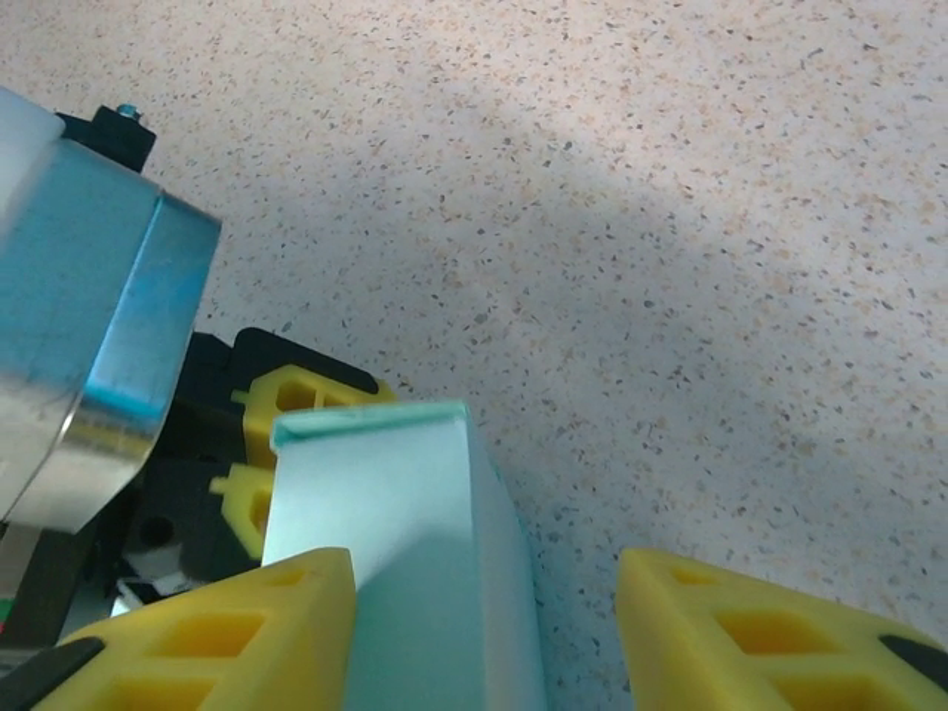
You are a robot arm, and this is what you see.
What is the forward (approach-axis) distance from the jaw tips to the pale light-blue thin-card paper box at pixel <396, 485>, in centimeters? About 1.8 cm.
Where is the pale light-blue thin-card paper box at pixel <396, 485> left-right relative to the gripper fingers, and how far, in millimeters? Left: 16 mm.
